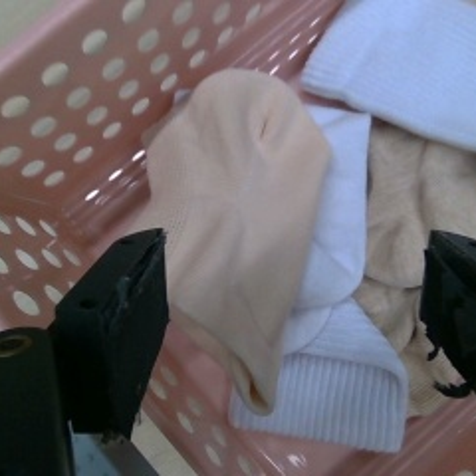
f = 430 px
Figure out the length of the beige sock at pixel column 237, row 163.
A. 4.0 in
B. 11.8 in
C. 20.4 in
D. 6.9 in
A
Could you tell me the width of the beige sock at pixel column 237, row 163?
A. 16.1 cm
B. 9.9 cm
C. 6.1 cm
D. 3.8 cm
C
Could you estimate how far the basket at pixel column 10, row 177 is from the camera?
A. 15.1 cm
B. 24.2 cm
A
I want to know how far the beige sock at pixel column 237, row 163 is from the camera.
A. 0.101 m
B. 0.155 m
B
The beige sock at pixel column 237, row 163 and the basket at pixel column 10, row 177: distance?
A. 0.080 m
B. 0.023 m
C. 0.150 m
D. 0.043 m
A
